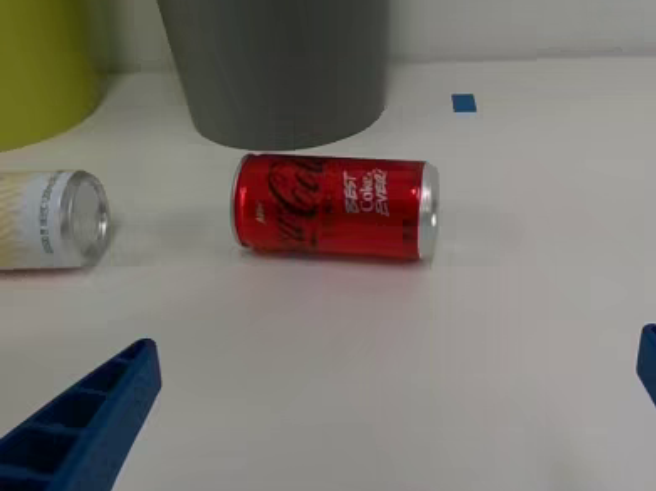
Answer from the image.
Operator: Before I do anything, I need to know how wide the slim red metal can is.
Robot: 0.053 meters
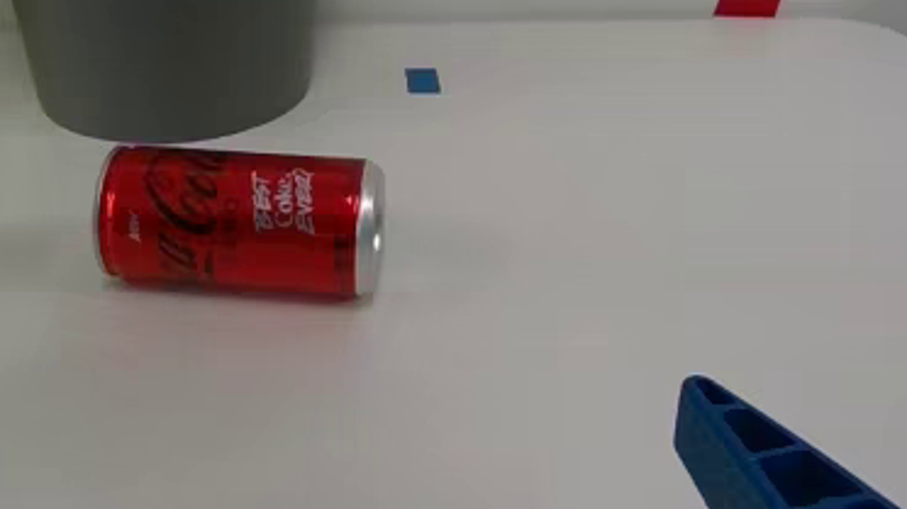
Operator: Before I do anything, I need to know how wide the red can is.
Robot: 0.053 meters
